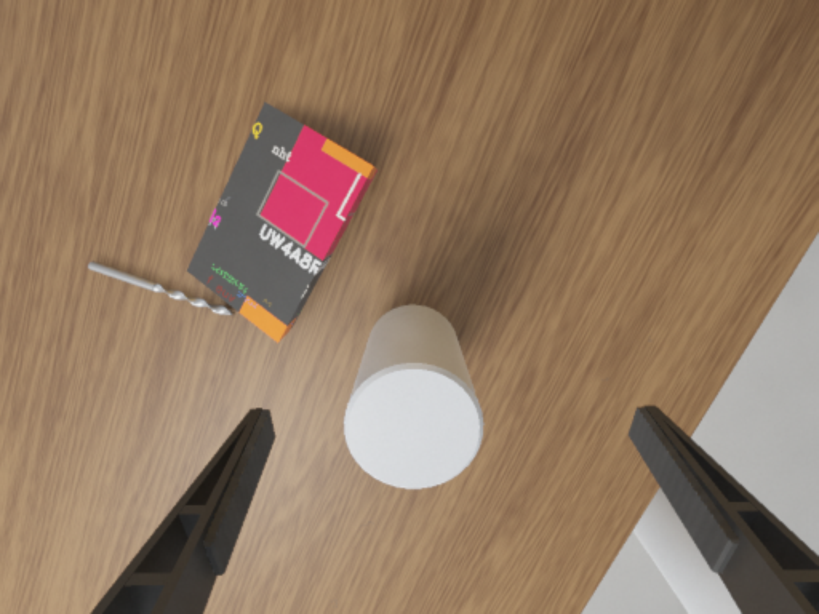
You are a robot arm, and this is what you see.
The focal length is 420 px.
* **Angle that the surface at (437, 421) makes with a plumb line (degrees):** 90
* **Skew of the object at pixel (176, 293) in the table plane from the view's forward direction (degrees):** 71
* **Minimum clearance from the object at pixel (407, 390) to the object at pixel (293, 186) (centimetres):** 3
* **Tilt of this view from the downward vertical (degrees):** 14
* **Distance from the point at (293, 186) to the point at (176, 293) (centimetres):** 8
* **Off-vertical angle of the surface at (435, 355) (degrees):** 0
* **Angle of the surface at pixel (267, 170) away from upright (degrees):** 68
